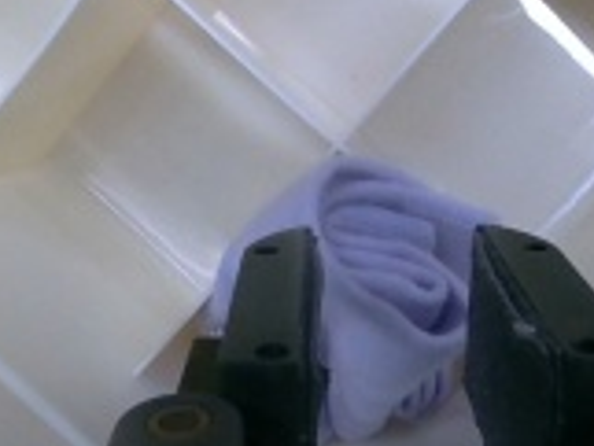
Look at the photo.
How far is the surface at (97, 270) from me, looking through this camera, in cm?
18.8 centimetres
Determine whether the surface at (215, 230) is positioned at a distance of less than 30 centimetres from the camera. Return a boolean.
True
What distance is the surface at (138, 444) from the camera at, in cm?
6.6 centimetres
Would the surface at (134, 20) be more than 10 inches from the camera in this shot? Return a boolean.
False
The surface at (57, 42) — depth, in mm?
162 millimetres
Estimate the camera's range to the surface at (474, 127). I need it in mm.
195 millimetres
